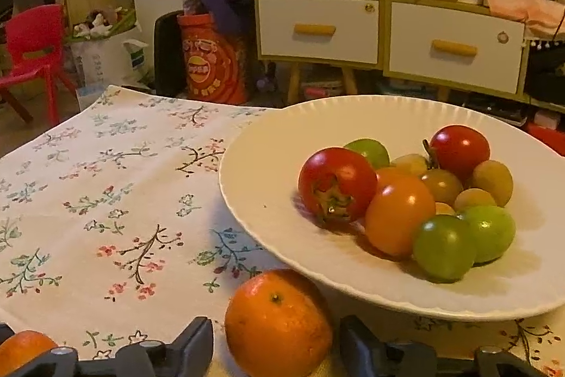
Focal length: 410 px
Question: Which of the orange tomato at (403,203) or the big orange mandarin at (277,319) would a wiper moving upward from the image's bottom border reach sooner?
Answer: The big orange mandarin.

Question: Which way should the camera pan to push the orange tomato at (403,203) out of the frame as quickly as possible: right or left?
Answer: Left.

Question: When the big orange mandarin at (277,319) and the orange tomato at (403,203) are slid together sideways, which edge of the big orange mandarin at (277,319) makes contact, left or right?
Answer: Right.

